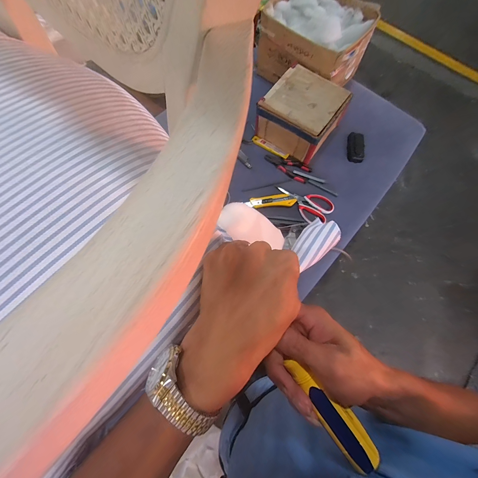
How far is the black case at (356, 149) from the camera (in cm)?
82.7
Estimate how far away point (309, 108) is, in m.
0.730
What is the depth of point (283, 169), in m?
0.786
